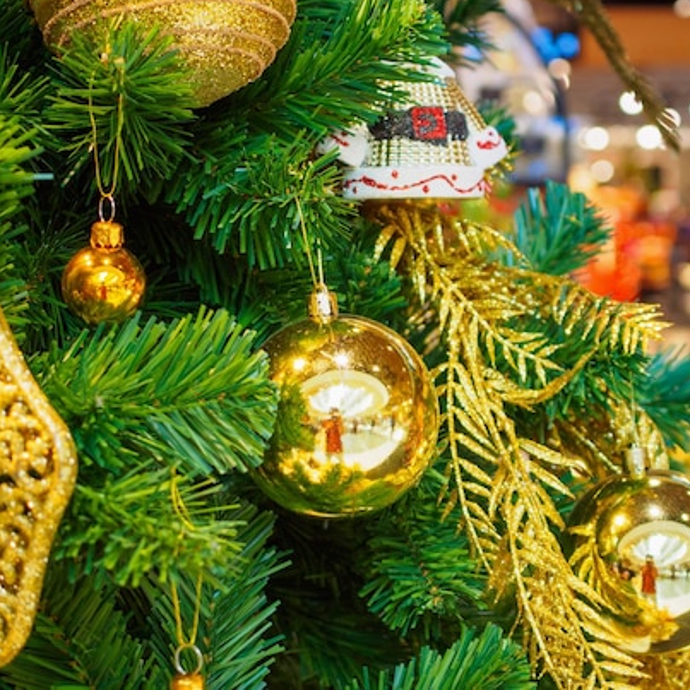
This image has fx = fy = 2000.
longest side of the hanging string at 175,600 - 4 inches
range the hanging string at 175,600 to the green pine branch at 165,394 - 3 inches
